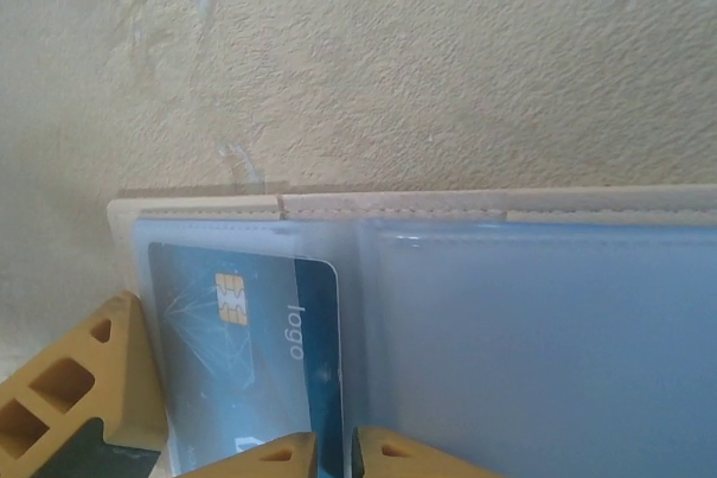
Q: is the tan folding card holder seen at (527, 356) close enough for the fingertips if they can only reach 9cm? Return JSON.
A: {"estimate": true}
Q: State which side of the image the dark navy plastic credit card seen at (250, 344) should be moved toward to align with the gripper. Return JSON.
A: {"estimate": "right"}
